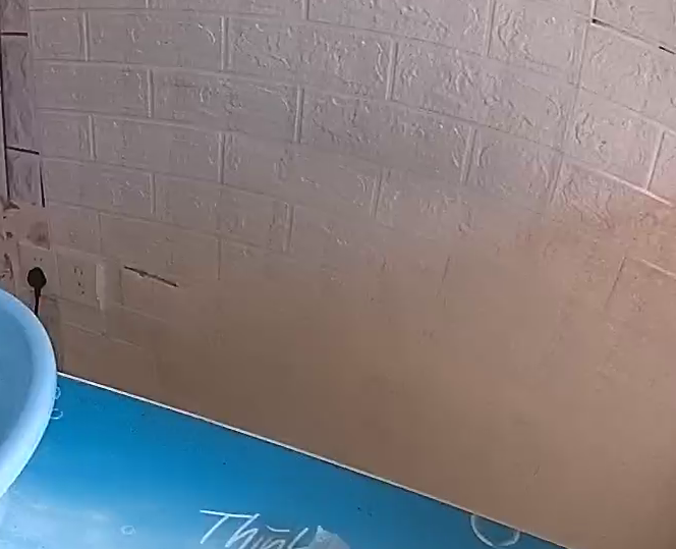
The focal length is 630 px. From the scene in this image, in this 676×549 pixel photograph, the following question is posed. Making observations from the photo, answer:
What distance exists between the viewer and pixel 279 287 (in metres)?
0.847

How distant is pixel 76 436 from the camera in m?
0.357

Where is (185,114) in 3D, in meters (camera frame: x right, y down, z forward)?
(-0.182, -0.213, 0.778)

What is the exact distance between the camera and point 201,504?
32.9 centimetres

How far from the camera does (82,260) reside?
36.84 inches

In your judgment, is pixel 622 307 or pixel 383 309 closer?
pixel 622 307

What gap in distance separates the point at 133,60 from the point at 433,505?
0.660 m

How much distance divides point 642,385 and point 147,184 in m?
0.701

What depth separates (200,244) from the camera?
2.814ft

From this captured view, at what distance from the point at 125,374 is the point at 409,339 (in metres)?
0.507

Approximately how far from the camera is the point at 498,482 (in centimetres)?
85.0

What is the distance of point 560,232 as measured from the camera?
2.268ft

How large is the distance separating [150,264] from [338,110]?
1.239 feet

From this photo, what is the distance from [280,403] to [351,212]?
33.3cm

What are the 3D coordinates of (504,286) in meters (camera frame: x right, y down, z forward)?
(0.202, 0.005, 0.741)

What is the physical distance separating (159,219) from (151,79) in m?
0.204

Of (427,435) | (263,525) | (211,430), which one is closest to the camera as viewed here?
(263,525)

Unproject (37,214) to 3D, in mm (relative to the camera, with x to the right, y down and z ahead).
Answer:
(-473, -117, 929)

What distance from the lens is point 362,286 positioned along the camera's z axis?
80.6 centimetres

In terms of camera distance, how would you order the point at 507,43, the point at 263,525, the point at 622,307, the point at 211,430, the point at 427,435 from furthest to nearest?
the point at 427,435 > the point at 622,307 > the point at 507,43 > the point at 211,430 > the point at 263,525

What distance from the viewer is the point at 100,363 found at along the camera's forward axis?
3.366ft

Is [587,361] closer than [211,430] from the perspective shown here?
No
